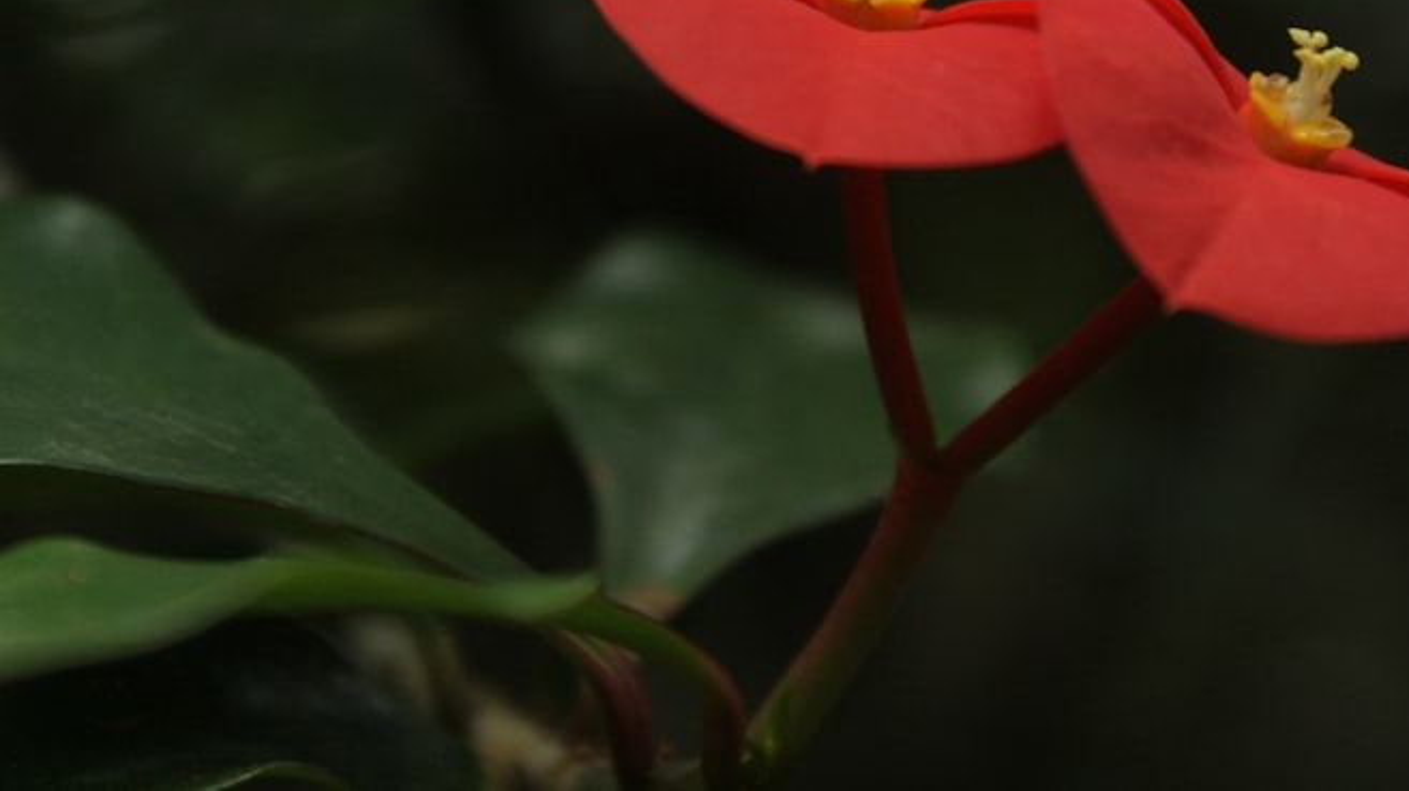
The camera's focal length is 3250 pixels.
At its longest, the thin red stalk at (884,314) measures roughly 1.4 centimetres.
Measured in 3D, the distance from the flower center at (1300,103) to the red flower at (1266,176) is 1.1 centimetres.
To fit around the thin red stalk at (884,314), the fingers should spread 0.2 centimetres.
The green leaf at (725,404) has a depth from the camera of 20.1 centimetres.
